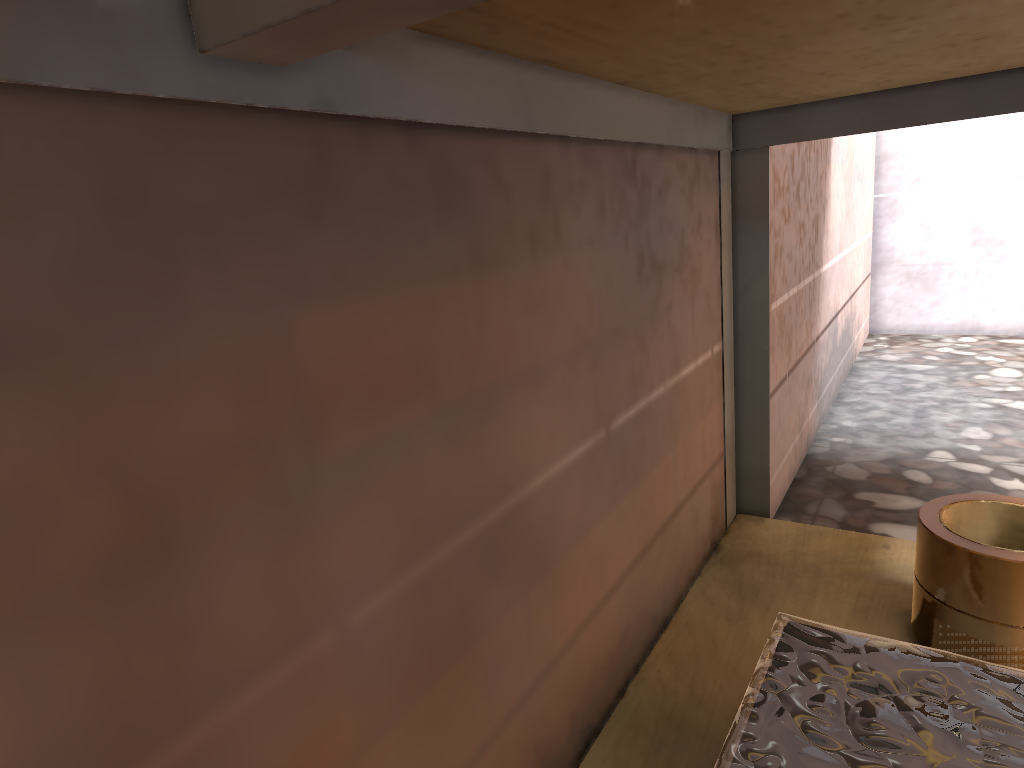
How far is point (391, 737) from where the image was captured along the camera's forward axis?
27.6 cm

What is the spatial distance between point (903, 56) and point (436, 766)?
48.8 cm

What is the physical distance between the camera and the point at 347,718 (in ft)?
0.834

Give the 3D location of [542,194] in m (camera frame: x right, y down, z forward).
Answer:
(0.016, -0.102, 0.355)

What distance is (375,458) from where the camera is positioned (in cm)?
25.9

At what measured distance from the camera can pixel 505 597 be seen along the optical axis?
0.345 metres

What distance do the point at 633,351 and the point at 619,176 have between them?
0.395ft

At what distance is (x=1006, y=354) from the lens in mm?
1608

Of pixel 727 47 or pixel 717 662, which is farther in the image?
pixel 717 662

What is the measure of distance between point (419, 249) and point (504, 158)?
0.081 meters

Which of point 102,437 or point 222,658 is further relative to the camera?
point 222,658

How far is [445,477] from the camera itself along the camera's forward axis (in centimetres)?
29.7

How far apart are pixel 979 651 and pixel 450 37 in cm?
50.8

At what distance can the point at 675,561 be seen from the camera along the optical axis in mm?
574

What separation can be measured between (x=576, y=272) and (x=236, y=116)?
0.227 metres

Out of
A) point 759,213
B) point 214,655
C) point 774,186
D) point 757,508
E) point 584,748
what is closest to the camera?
point 214,655

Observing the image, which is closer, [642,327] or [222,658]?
[222,658]

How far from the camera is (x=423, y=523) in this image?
0.938 feet

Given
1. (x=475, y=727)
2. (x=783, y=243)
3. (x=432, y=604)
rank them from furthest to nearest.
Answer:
(x=783, y=243) > (x=475, y=727) > (x=432, y=604)

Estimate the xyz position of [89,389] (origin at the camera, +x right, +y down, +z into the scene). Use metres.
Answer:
(-0.109, 0.001, 0.171)

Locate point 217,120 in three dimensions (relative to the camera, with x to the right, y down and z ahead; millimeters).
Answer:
(-88, -79, 196)

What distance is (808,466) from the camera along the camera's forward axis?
3.538ft

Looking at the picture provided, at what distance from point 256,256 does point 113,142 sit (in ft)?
0.162
